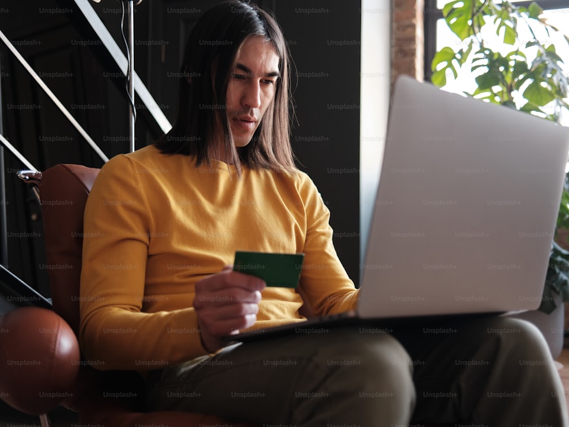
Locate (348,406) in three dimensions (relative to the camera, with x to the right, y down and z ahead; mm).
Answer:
(79, 238, 737)

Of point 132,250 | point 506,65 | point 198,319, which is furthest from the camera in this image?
point 506,65

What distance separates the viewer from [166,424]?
820 mm

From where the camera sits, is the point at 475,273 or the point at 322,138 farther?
the point at 322,138

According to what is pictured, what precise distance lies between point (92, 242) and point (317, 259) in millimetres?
507

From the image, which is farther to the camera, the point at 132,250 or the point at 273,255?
the point at 132,250

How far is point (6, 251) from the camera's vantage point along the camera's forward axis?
8.54ft

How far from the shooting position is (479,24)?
2772mm

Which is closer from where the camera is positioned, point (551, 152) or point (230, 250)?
point (551, 152)

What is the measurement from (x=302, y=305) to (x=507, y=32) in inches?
82.3

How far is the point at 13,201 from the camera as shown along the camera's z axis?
2.84 meters

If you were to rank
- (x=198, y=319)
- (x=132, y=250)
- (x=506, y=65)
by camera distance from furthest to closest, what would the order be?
(x=506, y=65), (x=132, y=250), (x=198, y=319)

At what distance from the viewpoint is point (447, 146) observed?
29.1 inches

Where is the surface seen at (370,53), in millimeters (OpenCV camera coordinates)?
(416, -771, 2870)

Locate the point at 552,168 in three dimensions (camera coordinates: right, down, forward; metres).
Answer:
(0.39, -0.07, 0.87)

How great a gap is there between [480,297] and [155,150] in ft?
2.31

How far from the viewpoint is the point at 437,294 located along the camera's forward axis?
782mm

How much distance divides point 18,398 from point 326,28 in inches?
90.4

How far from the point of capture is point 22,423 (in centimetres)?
193

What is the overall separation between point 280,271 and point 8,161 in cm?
248

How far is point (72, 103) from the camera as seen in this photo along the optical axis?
2950 millimetres

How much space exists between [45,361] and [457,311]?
572mm

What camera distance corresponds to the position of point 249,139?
1.31m
